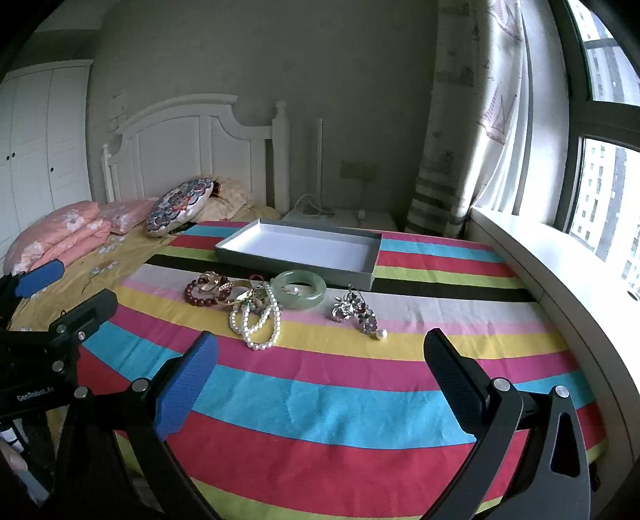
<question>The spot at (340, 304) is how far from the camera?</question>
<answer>approximately 0.336 meters</answer>
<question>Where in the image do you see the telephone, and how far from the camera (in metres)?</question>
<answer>not found</answer>
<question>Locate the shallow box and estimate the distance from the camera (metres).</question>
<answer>(298, 250), 0.484 meters</answer>
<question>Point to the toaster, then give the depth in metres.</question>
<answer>toaster not found</answer>
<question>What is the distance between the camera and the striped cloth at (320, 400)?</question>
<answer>approximately 0.216 meters</answer>
